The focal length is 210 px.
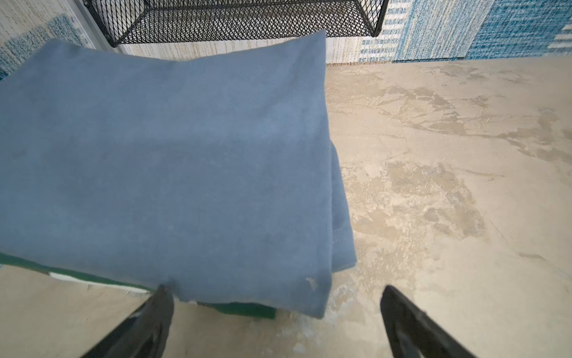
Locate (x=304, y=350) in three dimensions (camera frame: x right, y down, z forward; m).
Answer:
(0.012, 0.105, 0.141)

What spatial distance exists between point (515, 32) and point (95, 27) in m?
0.70

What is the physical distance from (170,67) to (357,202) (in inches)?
8.30

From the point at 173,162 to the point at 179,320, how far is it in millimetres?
109

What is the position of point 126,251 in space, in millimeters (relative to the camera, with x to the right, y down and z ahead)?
(-78, 33, 100)

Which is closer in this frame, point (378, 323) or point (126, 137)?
point (126, 137)

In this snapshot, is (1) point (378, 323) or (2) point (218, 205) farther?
(1) point (378, 323)

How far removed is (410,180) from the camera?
222 mm

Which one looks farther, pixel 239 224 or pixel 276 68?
pixel 276 68

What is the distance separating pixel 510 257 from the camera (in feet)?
0.57

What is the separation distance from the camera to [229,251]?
4.17 inches

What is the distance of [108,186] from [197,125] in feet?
0.20

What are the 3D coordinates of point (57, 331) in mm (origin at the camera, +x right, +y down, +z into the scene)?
(-165, 102, 146)

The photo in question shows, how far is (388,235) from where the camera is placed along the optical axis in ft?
0.61

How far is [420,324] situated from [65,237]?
0.16 m

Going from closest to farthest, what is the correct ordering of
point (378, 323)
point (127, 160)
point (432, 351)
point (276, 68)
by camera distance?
point (432, 351)
point (127, 160)
point (378, 323)
point (276, 68)

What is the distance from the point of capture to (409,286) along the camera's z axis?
0.534ft

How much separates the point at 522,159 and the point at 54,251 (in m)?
0.40

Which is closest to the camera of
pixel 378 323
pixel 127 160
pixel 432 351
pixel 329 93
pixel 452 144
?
pixel 432 351

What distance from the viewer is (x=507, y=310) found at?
154mm

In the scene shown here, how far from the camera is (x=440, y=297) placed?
15.9 centimetres

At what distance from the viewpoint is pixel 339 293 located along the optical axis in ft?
0.53

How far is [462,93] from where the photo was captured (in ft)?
1.03
